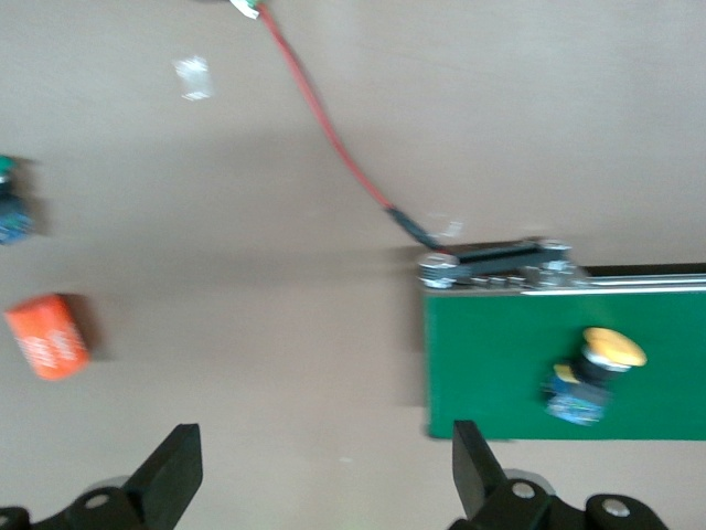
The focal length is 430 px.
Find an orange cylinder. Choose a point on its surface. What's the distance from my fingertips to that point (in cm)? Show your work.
Where the fingertips would meet: pixel (329, 431), depth ≈ 16.4 cm
Orange cylinder: pixel (42, 326), depth ≈ 43.2 cm
Ahead = object depth - fingertip depth = 43.2 - 16.4 = 26.8 cm
Right of the fingertips ≈ -31.0 cm
Down from the fingertips ≈ -0.5 cm
Distance = sqrt(ahead^2 + right^2 + down^2) = sqrt(26.8^2 + (-31.0)^2 + (-0.5)^2) = 41.0 cm
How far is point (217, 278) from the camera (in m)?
0.435
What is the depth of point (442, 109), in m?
0.353
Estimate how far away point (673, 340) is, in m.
0.340
